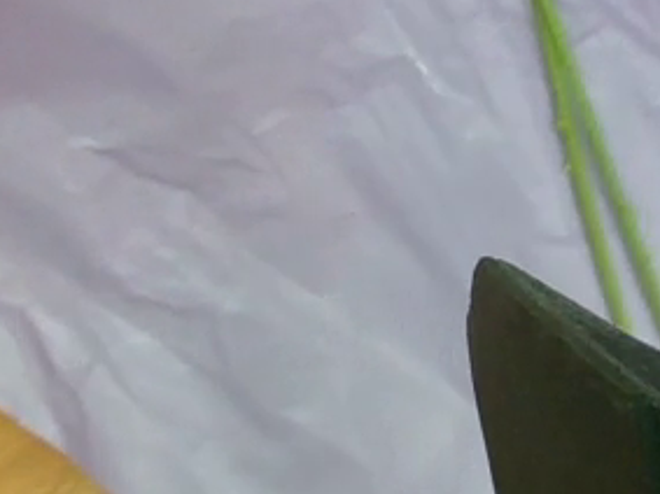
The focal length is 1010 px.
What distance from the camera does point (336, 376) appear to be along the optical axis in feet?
1.27

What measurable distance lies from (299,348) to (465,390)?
0.211 ft

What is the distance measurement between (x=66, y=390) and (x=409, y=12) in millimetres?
212

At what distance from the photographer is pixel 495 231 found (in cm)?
41.3

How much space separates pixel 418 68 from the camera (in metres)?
0.43

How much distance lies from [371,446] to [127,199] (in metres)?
0.13

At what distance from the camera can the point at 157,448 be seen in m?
0.37

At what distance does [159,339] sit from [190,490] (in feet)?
0.18

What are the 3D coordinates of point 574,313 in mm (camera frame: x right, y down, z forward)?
(29, 8, 127)

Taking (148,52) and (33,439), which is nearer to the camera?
(33,439)

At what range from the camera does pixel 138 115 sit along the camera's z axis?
405 millimetres

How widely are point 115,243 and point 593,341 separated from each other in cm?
28.8

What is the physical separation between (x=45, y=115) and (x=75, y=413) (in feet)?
0.39

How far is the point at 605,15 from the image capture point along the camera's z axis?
1.443 feet

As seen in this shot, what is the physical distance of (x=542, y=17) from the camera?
0.43m

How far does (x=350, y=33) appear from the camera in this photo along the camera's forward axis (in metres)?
0.43

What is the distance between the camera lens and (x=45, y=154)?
0.39 metres

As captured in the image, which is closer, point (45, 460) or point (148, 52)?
point (45, 460)

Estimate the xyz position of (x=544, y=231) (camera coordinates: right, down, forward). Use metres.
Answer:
(0.083, -0.007, 0.415)

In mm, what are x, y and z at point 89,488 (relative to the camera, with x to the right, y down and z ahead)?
(-91, 90, 378)
